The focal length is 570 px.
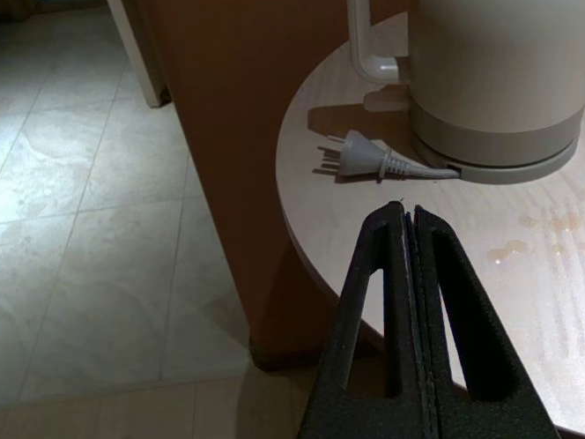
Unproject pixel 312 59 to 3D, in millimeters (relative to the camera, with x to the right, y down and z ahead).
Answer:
(30, -211, 781)

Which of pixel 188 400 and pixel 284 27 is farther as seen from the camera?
pixel 188 400

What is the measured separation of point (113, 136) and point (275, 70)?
1313 millimetres

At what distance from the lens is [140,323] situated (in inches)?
54.33

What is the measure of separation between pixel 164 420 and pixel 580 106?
40.52 inches

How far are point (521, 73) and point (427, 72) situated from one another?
0.069m

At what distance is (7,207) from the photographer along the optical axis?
1.779 metres

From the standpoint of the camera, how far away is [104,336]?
53.93 inches

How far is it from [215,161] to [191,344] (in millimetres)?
564

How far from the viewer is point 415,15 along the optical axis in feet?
1.359

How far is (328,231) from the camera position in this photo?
43.5cm

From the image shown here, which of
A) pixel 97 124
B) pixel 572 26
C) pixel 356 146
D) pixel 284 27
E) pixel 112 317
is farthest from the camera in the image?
pixel 97 124

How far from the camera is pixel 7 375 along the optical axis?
1.334 m

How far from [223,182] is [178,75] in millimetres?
183

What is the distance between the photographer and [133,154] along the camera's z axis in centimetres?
188.2

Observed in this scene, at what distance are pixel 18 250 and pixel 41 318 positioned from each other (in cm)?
28.2

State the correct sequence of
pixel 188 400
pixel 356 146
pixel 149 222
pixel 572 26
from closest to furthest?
pixel 572 26
pixel 356 146
pixel 188 400
pixel 149 222

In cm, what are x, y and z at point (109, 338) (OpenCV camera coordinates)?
(-41.0, 27.4, 135.9)

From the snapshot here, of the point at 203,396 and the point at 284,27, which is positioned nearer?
the point at 284,27

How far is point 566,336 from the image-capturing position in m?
0.339

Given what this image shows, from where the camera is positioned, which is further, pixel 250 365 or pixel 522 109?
pixel 250 365

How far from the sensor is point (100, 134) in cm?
199.3

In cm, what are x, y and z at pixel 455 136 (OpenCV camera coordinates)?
(12.7, -6.4, 43.7)
